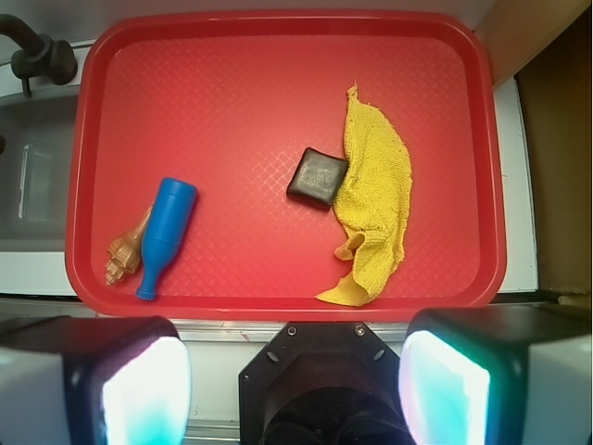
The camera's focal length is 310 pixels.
[request] Could you check if the black block at (318,175) is closer to the camera than 0.4m?
[reply] Yes.
[request] What's the distance to the blue bottle at (165,233) from the camera position? Roughly is fine.
[reply] Approx. 0.28m.
[request] Estimate the distance that separates the yellow cloth at (375,203) and the tray at (278,307). Roughly is fine.
[reply] Approx. 0.14m.
[request] What is the depth value of the spot at (334,202)? Roughly is fine.
[reply] Approx. 0.30m.
